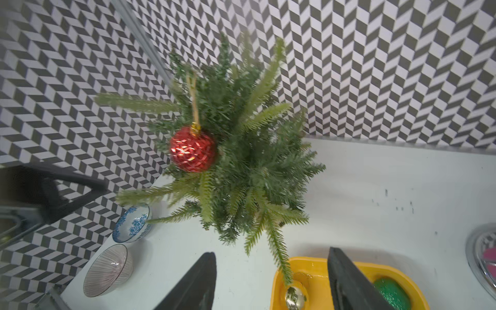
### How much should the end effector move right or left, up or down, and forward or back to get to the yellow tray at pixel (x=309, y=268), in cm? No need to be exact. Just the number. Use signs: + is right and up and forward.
[+11, -27, +17]

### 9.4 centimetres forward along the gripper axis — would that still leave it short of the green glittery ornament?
yes

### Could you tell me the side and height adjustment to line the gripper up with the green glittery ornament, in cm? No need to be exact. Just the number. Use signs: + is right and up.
[+23, -24]

